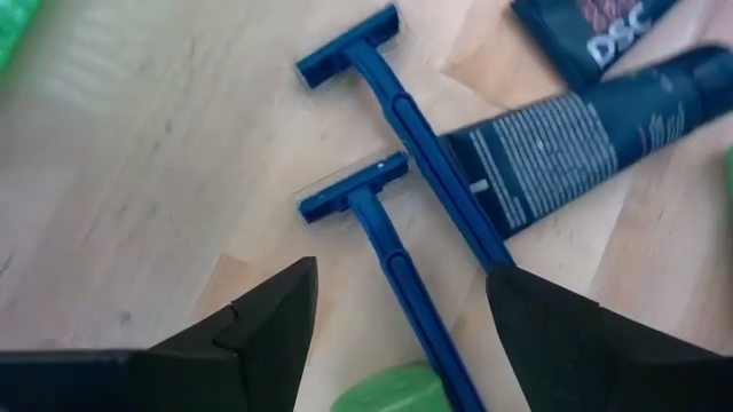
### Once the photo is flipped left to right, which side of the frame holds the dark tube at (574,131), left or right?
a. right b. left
b.

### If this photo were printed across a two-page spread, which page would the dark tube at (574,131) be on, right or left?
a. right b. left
a.

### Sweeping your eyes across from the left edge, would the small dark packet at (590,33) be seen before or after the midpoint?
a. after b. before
a.

